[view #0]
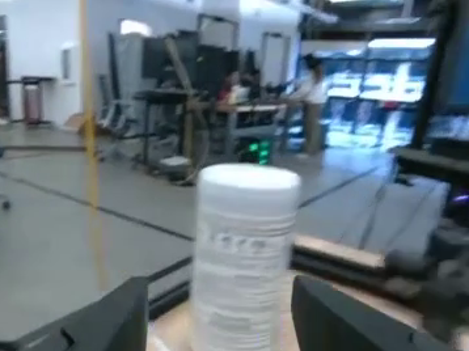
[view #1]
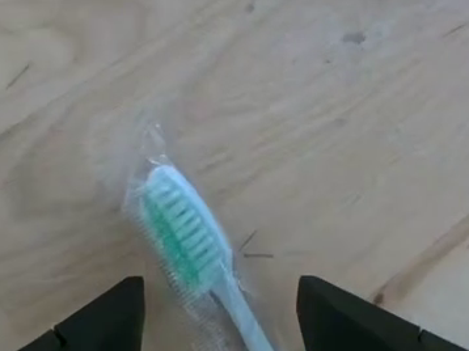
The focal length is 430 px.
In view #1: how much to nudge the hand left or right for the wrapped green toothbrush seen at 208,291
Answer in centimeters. 0.2 cm to the left
